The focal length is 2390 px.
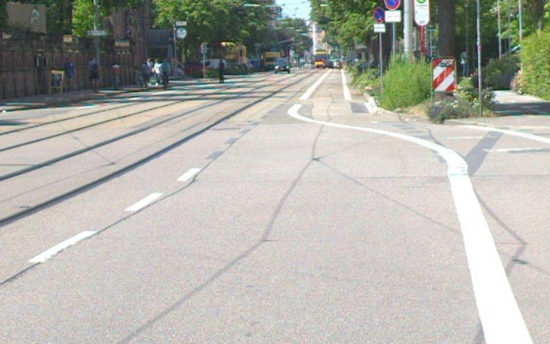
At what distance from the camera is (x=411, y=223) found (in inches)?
886

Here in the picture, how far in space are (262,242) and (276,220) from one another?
267 centimetres

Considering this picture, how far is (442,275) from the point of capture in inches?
686

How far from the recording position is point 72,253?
752 inches

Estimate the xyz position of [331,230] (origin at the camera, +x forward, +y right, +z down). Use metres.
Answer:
(21.61, 0.51, 0.52)

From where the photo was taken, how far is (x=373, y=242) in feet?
67.0

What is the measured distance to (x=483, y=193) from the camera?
27.0 meters

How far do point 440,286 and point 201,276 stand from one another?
1905 mm

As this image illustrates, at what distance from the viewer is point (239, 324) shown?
1410 centimetres

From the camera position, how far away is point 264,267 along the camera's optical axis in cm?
1806

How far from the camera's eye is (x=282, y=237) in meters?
20.7

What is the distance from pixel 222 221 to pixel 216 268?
15.1 feet

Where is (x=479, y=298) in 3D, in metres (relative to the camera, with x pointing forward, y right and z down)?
(15.72, 1.34, 0.83)

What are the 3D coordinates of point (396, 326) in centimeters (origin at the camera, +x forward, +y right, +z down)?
(1396, 71, 90)

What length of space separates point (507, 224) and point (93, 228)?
13.0ft

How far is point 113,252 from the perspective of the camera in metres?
19.1
